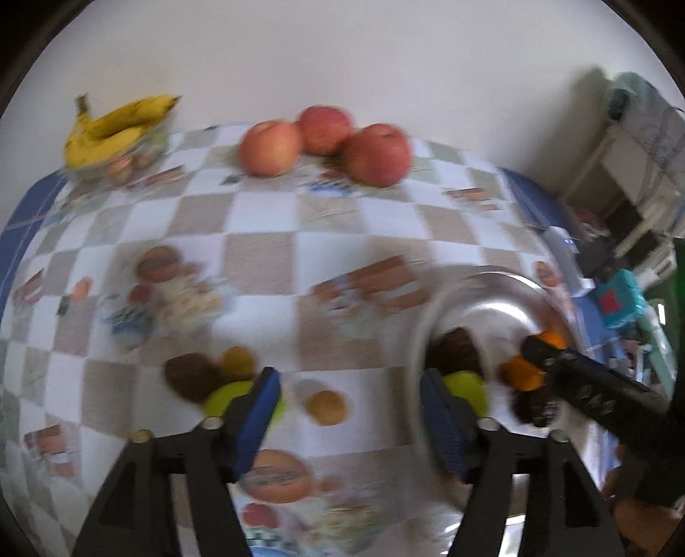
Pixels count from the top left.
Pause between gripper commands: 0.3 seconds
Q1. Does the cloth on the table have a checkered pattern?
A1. Yes, it has a checkered pattern.

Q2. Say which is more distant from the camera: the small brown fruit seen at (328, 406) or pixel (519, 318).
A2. Pixel (519, 318)

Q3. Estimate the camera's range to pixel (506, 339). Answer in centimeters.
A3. 22.6 centimeters

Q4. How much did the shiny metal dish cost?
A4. The photo can't tell.

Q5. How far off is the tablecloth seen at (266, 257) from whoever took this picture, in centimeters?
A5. 21.6 centimeters

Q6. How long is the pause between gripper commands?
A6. The pause between gripper commands is 0.3 seconds.

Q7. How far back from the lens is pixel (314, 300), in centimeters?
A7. 20.9 centimeters

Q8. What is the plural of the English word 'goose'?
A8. Geese

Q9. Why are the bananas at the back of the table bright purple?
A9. They aren't purple; the bananas are yellow.

